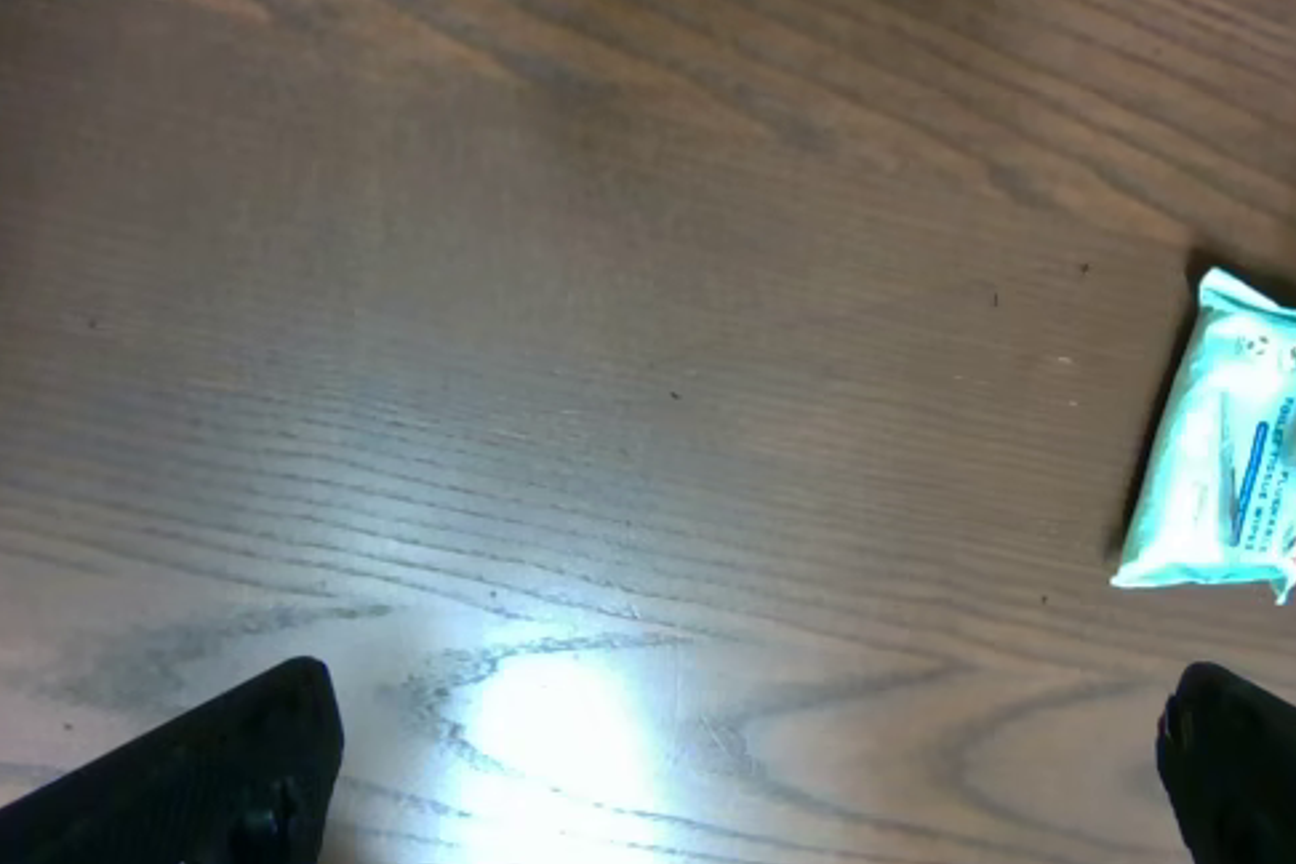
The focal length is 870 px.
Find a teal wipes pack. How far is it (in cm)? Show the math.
Position in the image: (1276, 372)
Opposite edges: (1212, 583), (1293, 309)
Size in the image = √((1293 - 1212)² + (583 - 309)²) = 286 px
Real size ≈ 11.5 cm
Distance = focal length · real size / size in the image = 870 · 11.5 / 286 = 35.0 cm
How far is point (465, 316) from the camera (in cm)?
28.7
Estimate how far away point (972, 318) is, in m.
0.33
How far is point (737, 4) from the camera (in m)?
0.29
